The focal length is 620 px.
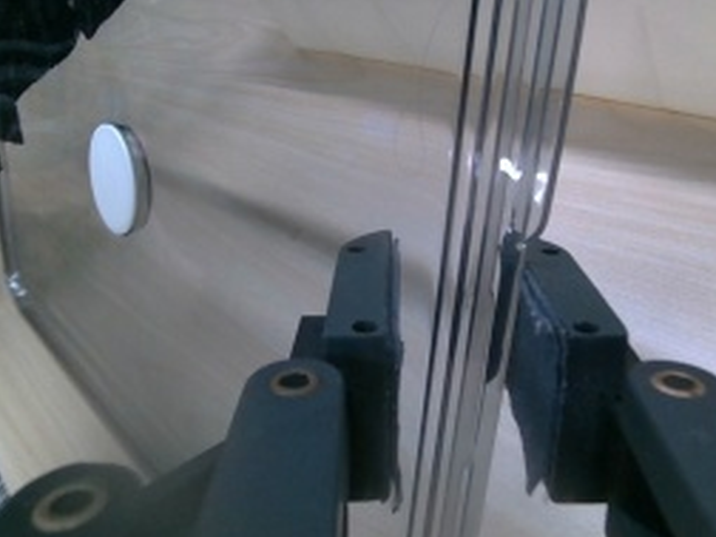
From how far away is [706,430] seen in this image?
62mm

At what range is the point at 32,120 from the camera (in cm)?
30.3

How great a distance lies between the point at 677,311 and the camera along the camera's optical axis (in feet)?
0.530

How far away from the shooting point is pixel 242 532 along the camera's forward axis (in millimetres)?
52

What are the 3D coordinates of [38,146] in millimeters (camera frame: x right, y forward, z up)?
(-155, 306, 60)

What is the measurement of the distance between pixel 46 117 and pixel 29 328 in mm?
106

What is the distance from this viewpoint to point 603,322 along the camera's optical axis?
0.248ft

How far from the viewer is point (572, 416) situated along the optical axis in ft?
0.250

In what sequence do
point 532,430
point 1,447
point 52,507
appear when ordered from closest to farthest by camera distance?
point 52,507
point 532,430
point 1,447

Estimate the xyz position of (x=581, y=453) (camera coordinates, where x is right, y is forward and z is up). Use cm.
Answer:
(2.8, 7.8, -2.3)

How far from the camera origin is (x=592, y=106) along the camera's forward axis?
0.215 metres

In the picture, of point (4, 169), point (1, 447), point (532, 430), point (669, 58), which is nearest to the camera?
point (532, 430)

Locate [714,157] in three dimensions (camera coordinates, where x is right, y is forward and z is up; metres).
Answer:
(0.109, 0.180, 0.034)

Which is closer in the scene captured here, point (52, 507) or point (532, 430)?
point (52, 507)

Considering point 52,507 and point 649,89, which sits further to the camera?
point 649,89

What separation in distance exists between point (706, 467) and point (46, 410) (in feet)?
0.917

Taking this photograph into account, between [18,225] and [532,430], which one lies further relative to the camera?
[18,225]

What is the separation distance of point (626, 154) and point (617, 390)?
14.5 cm

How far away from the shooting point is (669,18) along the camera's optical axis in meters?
0.160

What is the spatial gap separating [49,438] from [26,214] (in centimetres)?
12.1

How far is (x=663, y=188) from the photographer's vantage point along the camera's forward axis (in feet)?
0.602

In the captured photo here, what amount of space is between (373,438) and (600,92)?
172 millimetres

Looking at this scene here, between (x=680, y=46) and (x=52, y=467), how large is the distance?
0.269 meters
